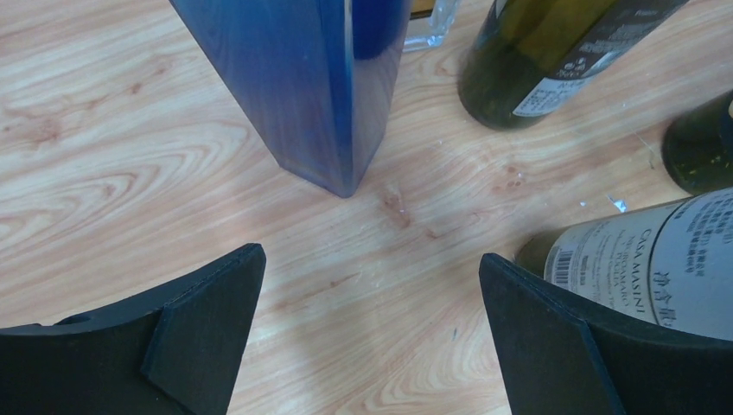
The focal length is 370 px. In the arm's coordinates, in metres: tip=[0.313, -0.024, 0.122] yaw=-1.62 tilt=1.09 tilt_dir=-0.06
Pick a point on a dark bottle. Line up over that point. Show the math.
Dark bottle: pixel (698, 137)
Spot straight below the gripper: (369, 273)
Error right in the picture ≈ 0.231 m
Error up in the picture ≈ 0.096 m
Picture right, in the arm's axes = (cos(yaw), sin(yaw)) = (cos(-1.62), sin(-1.62)) = (-0.049, -0.999)
Picture up, in the arm's axes = (-sin(yaw), cos(yaw)) = (0.999, -0.049)
Move = error right * picture right + error up * picture up = 0.231 * (-0.049, -0.999) + 0.096 * (0.999, -0.049) = (0.085, -0.235) m
Goal = tip + move = (0.313, -0.024) + (0.085, -0.235) = (0.398, -0.259) m
Distance to move = sqrt(0.085^2 + (-0.235)^2) = 0.250 m
Lined up to begin with (within 0.02 m)? 0.250 >= 0.02, so no
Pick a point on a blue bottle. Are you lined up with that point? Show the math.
Blue bottle: pixel (303, 54)
Spot straight below the gripper: (369, 273)
Error right in the picture ≈ -0.019 m
Error up in the picture ≈ 0.049 m
Picture right, in the arm's axes = (cos(yaw), sin(yaw)) = (cos(-1.62), sin(-1.62)) = (-0.049, -0.999)
Picture up, in the arm's axes = (-sin(yaw), cos(yaw)) = (0.999, -0.049)
Move = error right * picture right + error up * picture up = -0.019 * (-0.049, -0.999) + 0.049 * (0.999, -0.049) = (0.050, 0.017) m
Goal = tip + move = (0.313, -0.024) + (0.050, 0.017) = (0.363, -0.007) m
Distance to move = sqrt(0.050^2 + 0.017^2) = 0.053 m
Lined up (within 0.02 m)? 0.053 >= 0.02, so no
